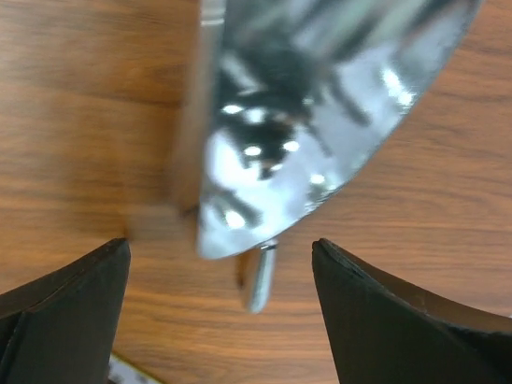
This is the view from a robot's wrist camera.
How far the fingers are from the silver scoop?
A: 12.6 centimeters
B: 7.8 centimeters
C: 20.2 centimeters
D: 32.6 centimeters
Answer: B: 7.8 centimeters
